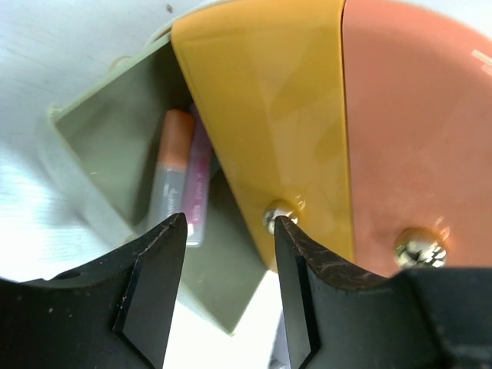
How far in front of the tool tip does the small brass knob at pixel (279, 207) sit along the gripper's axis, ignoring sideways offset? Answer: Roughly 0.9 inches
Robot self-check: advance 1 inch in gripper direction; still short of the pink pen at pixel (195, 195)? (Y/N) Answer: Y
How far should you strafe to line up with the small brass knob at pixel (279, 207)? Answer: Right 1.1 inches
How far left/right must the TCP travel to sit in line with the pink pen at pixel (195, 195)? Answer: Left 1.2 inches
